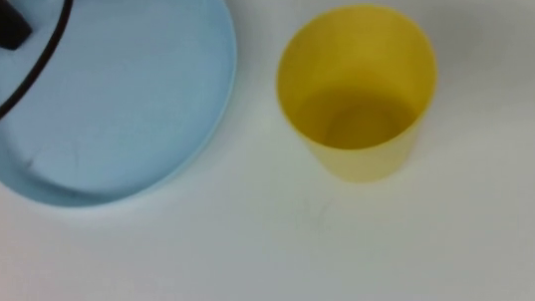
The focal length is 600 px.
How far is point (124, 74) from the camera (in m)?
0.421
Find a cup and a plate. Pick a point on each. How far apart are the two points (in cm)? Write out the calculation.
Cup: at (356, 80), depth ≈ 36.4 cm
Plate: at (126, 103), depth ≈ 41.5 cm
Offset across the image ≈ 15.1 cm
Depth offset = 41.5 - 36.4 = 5.1 cm
Total distance = √(offset across the image² + depth offset²) = √(15.1² + 5.1²) = 15.9 cm
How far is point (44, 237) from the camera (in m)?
0.405
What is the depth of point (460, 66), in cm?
38.0
